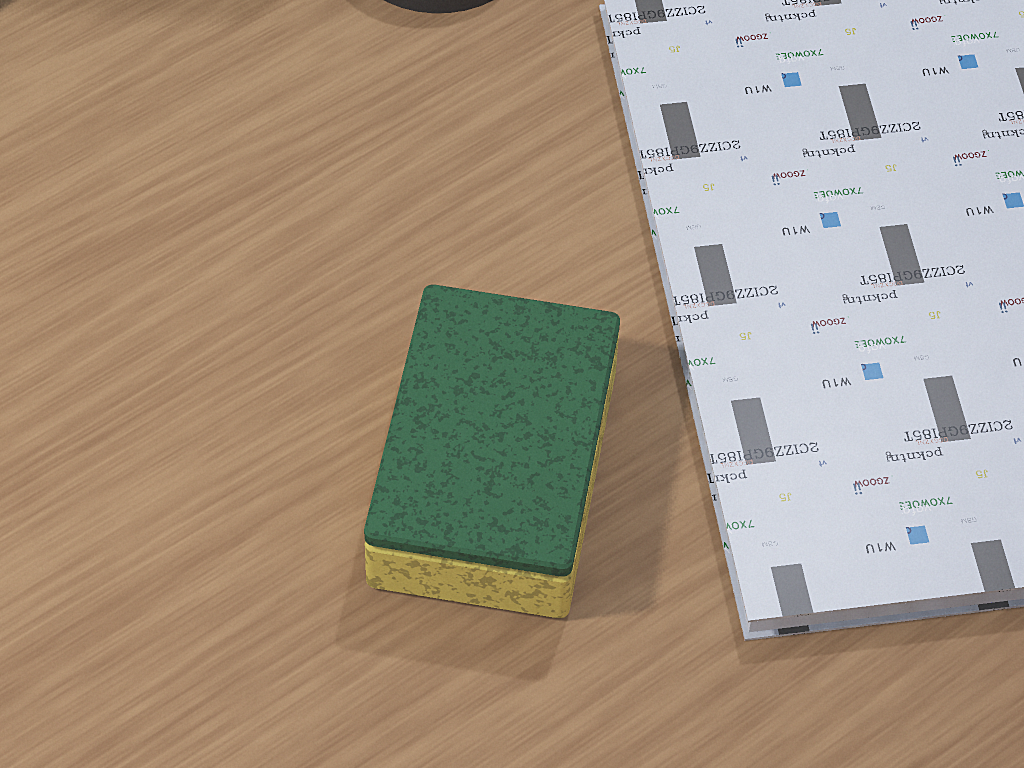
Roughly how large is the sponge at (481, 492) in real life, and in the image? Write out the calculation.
Real size ≈ 9.3 cm
Opposite edges: (460, 601), (519, 298)
Size in the image = √((519 - 460)² + (601 - 298)²) = 309 px
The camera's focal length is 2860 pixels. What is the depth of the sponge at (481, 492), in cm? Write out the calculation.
Distance = focal length × real size / size in the image = 2860 × 9.3 / 309 = 86.1 cm
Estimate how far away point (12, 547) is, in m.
0.82
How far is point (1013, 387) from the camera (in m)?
0.84
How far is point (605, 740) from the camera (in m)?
0.79
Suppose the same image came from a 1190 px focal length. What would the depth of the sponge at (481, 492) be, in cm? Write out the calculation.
Distance = focal length × real size / size in the image = 1190 × 9.3 / 309 = 35.8 cm
